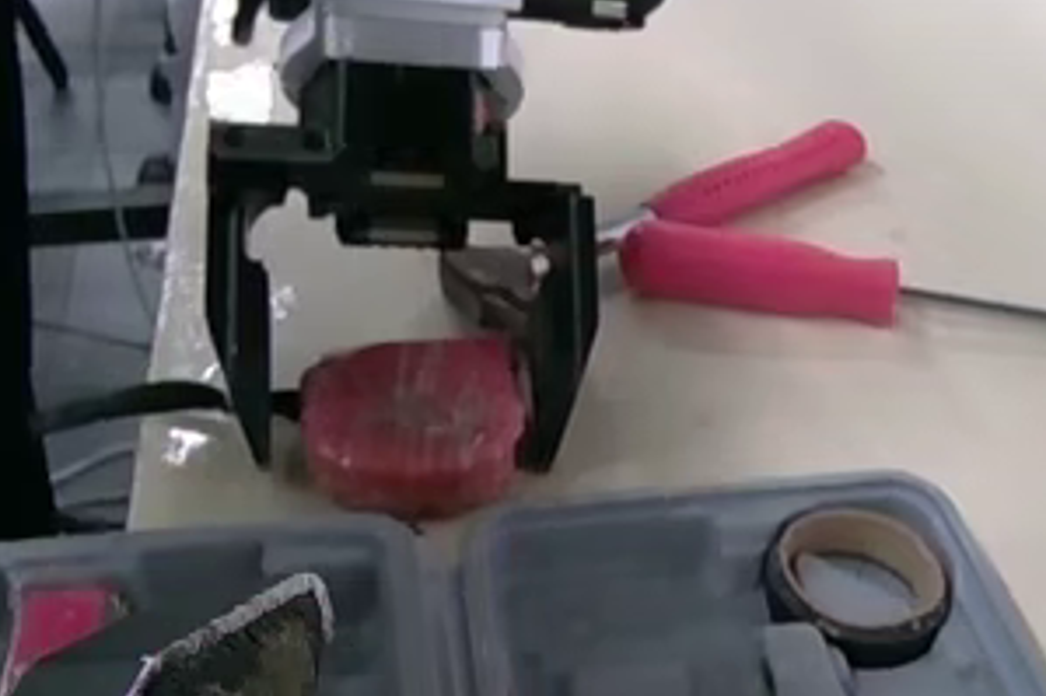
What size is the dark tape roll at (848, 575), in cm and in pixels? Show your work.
True size ~ 4.4 cm
Edges: (777, 533), (940, 629)
Size in the image = sqrt((940 - 777)**2 + (629 - 533)**2) = 189 px
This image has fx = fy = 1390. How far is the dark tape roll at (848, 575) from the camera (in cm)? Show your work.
Depth = focal length * true size / size in the image = 1390 * 4.4 / 189 = 32.4 cm
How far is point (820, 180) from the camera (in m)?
0.51
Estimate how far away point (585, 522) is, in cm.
31.5
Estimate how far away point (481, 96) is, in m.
0.34
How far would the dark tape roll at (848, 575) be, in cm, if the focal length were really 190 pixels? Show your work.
Depth = focal length * true size / size in the image = 190 * 4.4 / 189 = 4.4 cm
